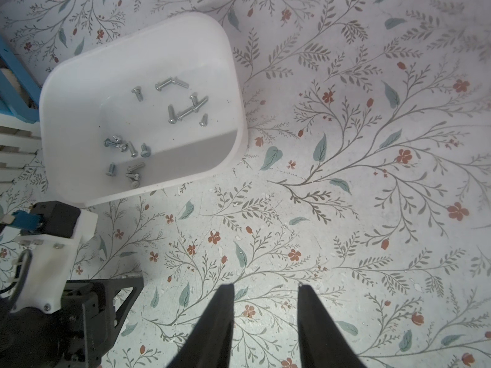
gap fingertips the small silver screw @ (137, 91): 0.31 meters
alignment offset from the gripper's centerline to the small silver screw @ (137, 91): left 0.18 meters and up 0.06 meters
